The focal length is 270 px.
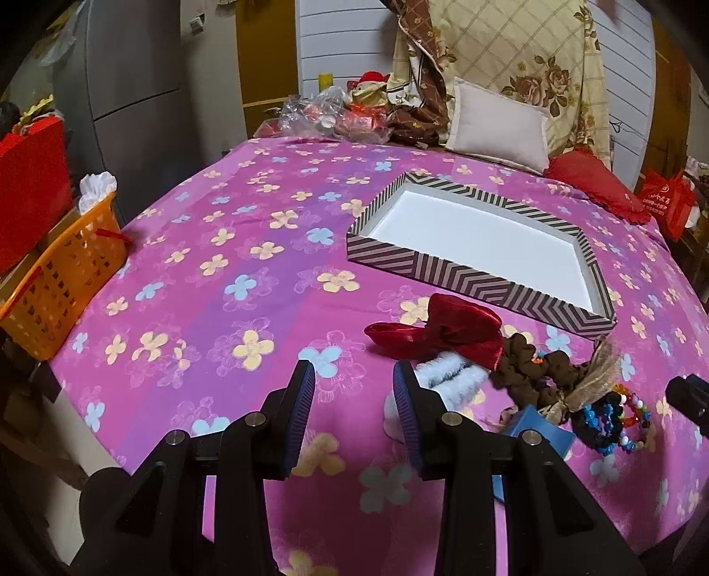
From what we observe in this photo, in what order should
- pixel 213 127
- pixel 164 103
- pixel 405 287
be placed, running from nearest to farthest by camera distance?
pixel 405 287
pixel 164 103
pixel 213 127

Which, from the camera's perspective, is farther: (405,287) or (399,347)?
(405,287)

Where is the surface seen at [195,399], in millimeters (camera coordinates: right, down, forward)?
(-137, 87, 194)

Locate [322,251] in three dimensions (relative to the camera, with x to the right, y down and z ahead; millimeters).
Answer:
(-40, -58, 333)

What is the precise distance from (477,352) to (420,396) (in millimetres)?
88

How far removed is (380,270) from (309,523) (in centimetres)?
25.7

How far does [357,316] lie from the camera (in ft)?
0.853

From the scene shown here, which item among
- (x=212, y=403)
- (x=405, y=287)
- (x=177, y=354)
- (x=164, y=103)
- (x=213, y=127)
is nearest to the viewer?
(x=212, y=403)

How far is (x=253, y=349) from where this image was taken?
23.2 centimetres

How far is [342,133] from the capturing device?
82.3 centimetres

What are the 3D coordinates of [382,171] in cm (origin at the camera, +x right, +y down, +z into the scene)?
(5.8, -26.7, 53.0)

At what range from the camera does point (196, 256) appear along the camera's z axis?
338 mm

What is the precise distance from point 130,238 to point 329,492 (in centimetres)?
55.2

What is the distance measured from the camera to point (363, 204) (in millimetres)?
418

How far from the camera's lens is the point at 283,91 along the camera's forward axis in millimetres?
1014

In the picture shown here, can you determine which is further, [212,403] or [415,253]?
[415,253]

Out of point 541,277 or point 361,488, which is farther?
point 541,277

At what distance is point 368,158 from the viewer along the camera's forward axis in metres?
0.613

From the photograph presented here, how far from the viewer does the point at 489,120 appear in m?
0.761

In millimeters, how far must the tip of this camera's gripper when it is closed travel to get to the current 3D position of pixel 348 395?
83

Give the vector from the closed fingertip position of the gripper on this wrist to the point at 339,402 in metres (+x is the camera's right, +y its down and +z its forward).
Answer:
(-0.011, 0.046, 0.068)

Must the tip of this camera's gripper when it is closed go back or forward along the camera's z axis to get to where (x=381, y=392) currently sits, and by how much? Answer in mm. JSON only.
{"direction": "forward", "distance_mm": 73}

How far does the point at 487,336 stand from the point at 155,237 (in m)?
0.512

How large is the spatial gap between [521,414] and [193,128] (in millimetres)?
1929

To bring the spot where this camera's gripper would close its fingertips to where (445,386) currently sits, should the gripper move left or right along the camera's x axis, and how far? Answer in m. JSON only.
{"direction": "right", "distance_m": 0.058}

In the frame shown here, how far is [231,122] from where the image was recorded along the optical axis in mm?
1207

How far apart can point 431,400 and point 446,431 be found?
0.061 feet
